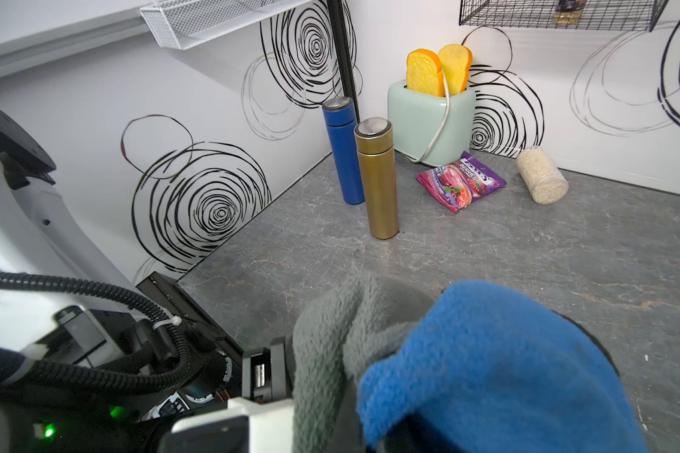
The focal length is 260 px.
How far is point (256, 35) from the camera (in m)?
0.61
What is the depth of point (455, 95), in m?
0.59
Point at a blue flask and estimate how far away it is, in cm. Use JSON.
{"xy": [339, 110], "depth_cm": 50.0}
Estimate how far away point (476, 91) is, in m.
0.68
